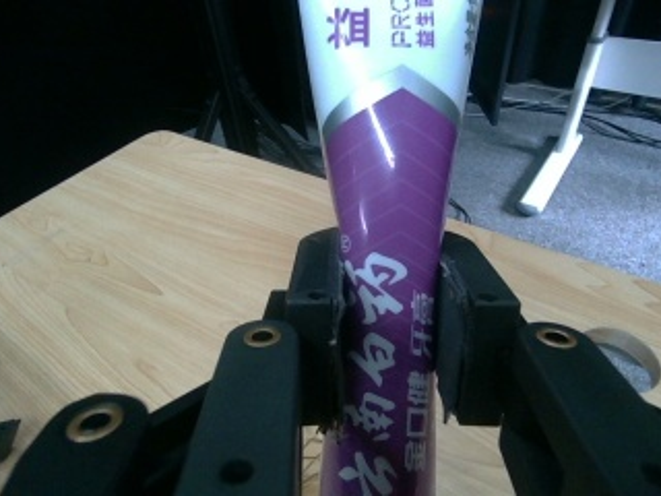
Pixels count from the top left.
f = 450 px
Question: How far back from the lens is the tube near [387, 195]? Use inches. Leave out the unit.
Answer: 3.3

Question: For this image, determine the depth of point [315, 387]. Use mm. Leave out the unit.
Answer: 78

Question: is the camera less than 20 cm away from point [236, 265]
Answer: nope

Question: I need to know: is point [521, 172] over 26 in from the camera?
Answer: yep

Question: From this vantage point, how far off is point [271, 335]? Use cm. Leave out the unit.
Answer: 7.3

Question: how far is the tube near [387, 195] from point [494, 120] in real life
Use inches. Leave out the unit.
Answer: 60.9

